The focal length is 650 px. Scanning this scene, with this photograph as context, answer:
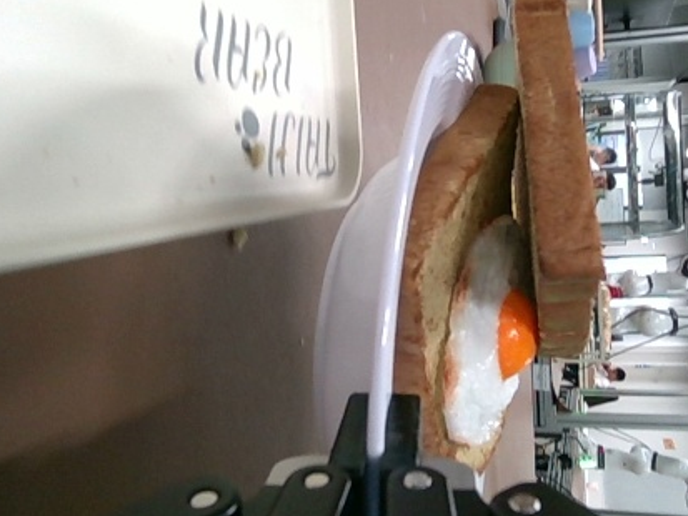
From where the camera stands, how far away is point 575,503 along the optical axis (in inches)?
4.34

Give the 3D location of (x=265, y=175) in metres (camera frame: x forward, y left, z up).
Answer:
(0.288, 0.034, 0.037)

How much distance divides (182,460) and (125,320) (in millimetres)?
57

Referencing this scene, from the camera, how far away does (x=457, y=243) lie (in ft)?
0.63

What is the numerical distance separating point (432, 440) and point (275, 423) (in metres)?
0.13

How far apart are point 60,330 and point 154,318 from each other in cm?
3.9

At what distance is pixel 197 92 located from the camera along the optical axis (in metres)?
0.24

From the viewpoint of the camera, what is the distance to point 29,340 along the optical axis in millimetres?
176

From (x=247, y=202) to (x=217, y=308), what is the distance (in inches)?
1.85

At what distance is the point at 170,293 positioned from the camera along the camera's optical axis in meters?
0.23

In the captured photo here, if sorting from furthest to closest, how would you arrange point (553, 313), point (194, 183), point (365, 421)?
point (194, 183)
point (553, 313)
point (365, 421)

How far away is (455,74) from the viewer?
0.20 meters

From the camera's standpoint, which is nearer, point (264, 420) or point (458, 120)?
point (458, 120)

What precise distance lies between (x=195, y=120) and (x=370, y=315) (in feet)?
0.39

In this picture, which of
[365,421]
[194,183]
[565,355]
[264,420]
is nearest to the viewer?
[365,421]

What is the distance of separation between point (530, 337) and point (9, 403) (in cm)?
14.3

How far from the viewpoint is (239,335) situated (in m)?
0.27

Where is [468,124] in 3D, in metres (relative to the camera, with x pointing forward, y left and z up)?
(0.214, -0.043, 0.046)

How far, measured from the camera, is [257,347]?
28.2cm

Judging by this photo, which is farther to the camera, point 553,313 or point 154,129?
point 154,129

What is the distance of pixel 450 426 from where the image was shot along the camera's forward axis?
0.19 meters

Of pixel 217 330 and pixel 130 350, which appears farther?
pixel 217 330

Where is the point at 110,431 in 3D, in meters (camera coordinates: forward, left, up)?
(0.203, 0.068, -0.051)
